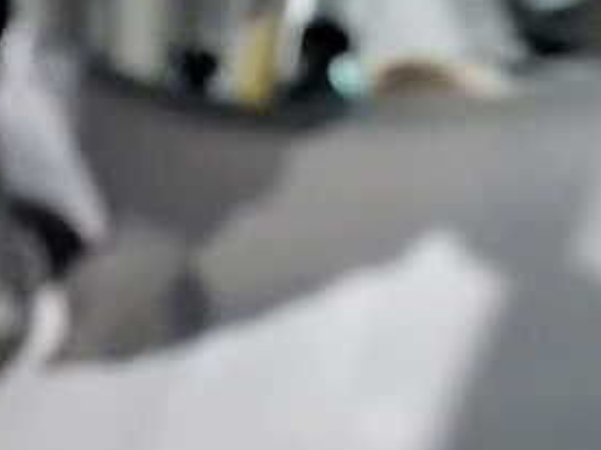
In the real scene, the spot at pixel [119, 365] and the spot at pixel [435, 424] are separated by 5 cm, point to point.
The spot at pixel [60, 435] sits 10 cm from the camera.
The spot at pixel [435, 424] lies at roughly 10 cm from the camera.
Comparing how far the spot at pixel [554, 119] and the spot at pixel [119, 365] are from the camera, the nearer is the spot at pixel [119, 365].
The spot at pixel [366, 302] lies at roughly 12 cm from the camera.
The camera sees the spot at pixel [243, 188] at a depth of 12 cm.
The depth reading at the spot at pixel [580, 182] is 13 cm.
